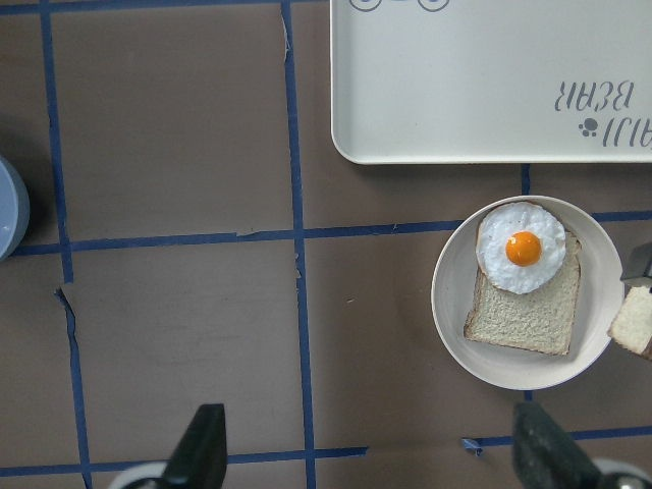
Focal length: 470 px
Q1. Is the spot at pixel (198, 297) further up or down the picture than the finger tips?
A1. The spot at pixel (198, 297) is further up in the picture.

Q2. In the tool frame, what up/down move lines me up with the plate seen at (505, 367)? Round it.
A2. You'd move 11 centimeters down.

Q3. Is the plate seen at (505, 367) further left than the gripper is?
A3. No

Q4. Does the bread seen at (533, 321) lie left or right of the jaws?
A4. Going by the photo, right.

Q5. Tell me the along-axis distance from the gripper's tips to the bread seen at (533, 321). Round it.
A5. 32 centimeters along the approach axis.

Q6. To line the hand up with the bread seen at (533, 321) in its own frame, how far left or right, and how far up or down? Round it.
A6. You'd move 20 centimeters right and 6 centimeters down.

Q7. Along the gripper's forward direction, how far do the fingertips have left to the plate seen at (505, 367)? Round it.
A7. 33 centimeters more.

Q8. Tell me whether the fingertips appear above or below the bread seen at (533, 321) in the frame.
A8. In the frame, the fingertips are below the bread seen at (533, 321).

